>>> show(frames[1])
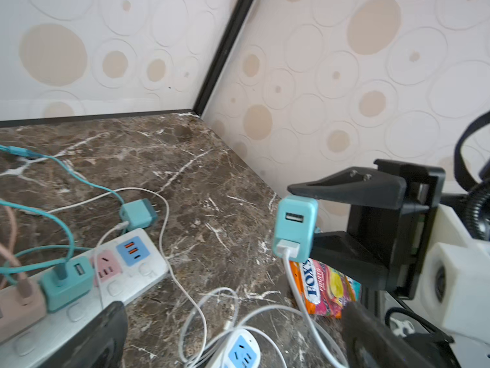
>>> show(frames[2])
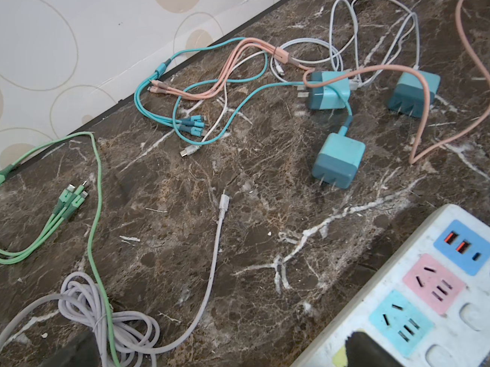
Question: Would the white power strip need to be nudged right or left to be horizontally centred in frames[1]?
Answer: right

